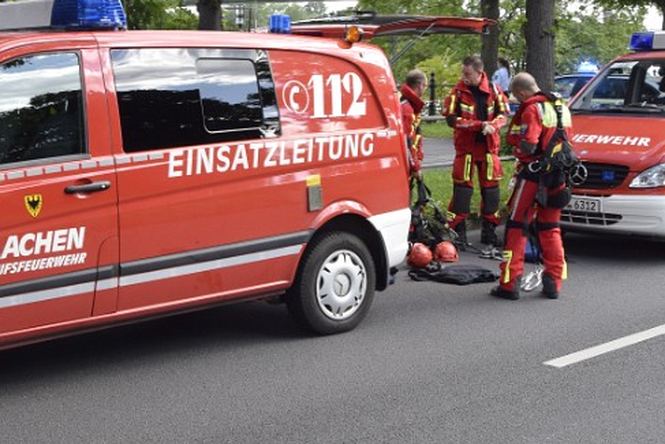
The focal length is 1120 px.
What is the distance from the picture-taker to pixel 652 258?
403 inches

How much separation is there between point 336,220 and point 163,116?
4.96 feet

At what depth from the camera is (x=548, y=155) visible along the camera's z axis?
839 cm

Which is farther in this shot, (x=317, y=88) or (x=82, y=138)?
(x=317, y=88)

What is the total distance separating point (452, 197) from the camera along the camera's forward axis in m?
11.5

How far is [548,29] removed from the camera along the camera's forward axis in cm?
1484

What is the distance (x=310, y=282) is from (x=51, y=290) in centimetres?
188

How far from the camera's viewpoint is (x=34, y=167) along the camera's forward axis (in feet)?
18.7

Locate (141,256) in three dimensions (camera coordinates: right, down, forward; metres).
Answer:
(-1.06, 0.19, 6.16)

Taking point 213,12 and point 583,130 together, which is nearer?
point 583,130

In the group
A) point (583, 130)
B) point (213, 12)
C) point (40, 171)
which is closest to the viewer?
point (40, 171)

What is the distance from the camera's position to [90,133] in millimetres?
5941

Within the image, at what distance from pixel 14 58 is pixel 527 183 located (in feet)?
14.0

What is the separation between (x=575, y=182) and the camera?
9973 mm

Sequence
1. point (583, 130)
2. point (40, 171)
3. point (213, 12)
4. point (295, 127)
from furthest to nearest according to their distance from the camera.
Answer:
point (213, 12), point (583, 130), point (295, 127), point (40, 171)

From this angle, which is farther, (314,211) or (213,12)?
(213,12)

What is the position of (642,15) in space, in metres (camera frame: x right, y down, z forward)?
(10.14, -6.77, 37.16)

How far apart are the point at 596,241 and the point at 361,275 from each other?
446 cm

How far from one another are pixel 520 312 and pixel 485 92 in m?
3.12

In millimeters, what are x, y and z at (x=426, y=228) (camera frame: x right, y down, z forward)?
(830, 58, 9969)

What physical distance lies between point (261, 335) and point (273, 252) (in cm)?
73

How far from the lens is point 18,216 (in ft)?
18.4

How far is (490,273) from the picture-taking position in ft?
30.6
